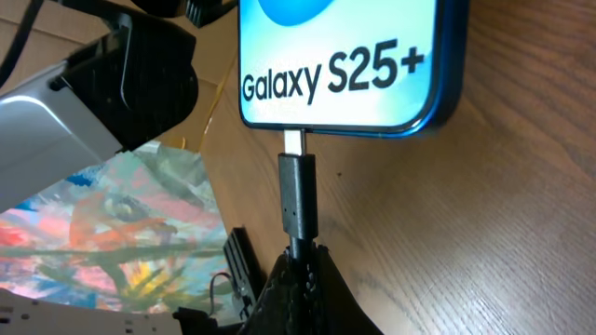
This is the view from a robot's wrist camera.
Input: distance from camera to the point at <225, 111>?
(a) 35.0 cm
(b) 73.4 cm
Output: b
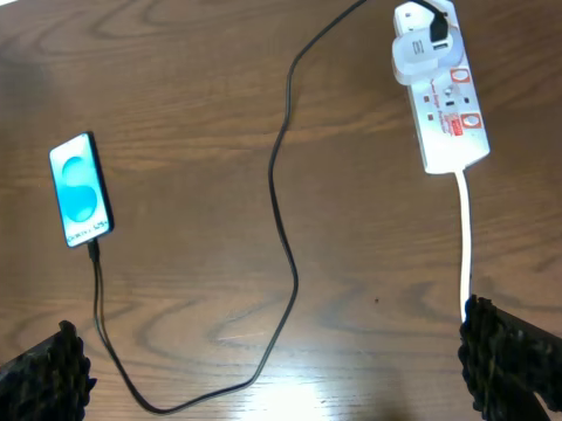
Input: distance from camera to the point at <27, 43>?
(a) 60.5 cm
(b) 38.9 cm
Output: a
